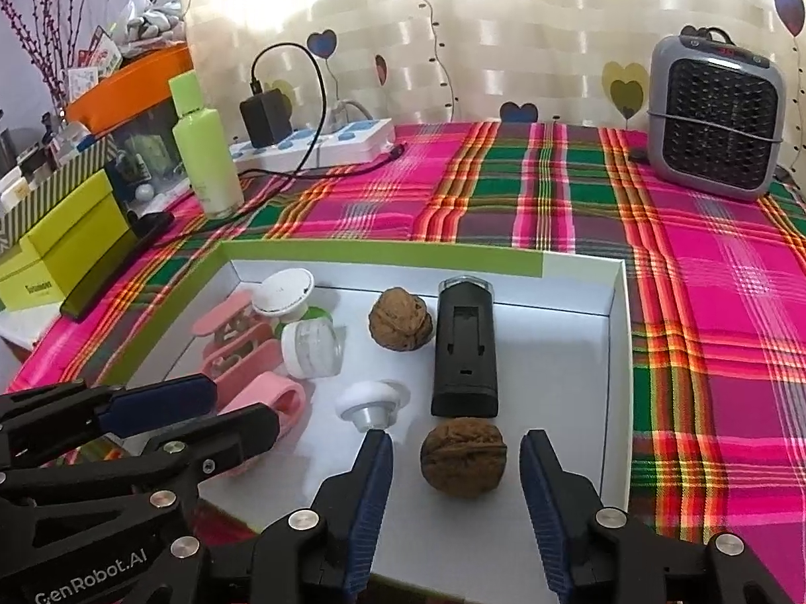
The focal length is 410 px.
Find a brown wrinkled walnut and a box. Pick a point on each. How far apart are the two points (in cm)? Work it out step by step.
Brown wrinkled walnut: at (464, 452), depth ≈ 12.9 cm
Box: at (563, 345), depth ≈ 18.4 cm
Offset across the image ≈ 5.8 cm
Depth offset = 18.4 − 12.9 = 5.5 cm
Distance = √(offset across the image² + depth offset²) = √(5.8² + 5.5²) = 8.0 cm
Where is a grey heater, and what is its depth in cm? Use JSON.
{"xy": [718, 100], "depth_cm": 22.0}
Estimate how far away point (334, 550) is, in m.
0.071
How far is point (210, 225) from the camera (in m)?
0.337
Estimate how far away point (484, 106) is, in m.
0.438
